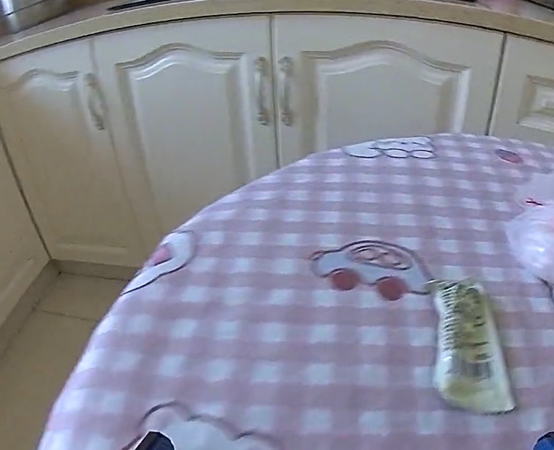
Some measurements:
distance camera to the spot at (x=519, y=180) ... 321 millimeters
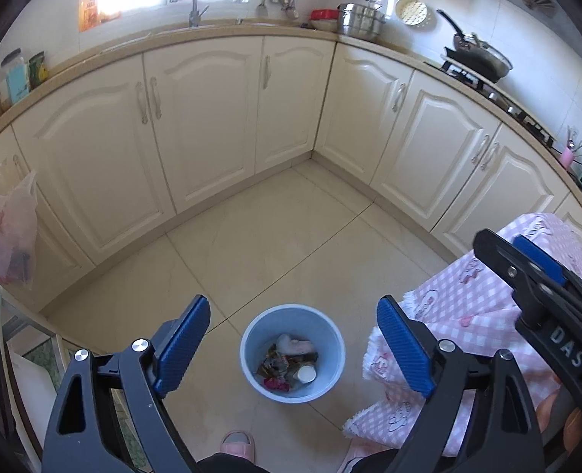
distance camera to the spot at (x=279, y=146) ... 1124 millimeters
